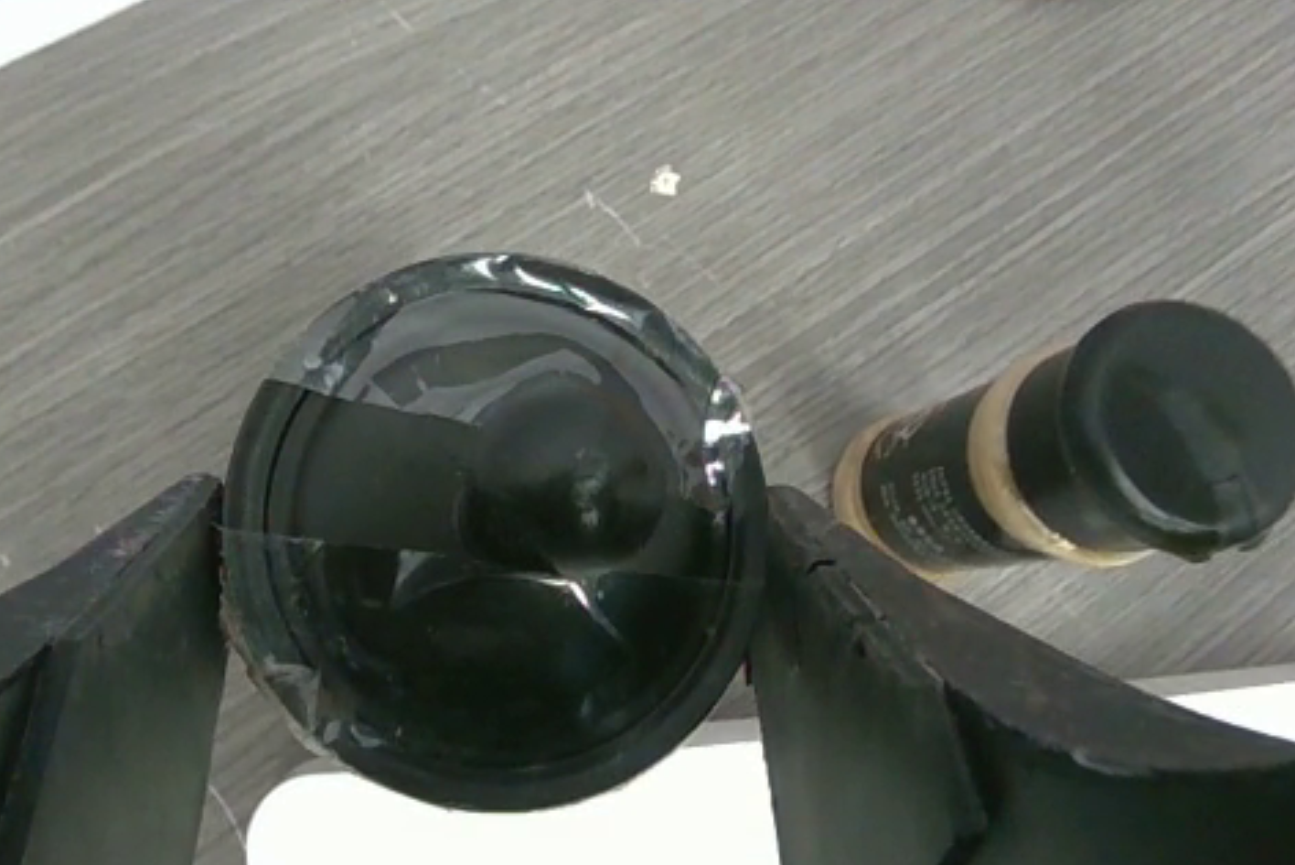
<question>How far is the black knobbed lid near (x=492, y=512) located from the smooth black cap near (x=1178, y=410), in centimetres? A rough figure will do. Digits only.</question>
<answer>12</answer>
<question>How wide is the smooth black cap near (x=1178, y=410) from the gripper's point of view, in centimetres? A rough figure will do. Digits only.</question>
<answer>4</answer>
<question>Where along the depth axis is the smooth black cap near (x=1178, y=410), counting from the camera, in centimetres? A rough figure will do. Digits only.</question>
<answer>19</answer>
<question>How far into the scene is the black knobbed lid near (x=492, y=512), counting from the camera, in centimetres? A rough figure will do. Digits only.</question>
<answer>13</answer>
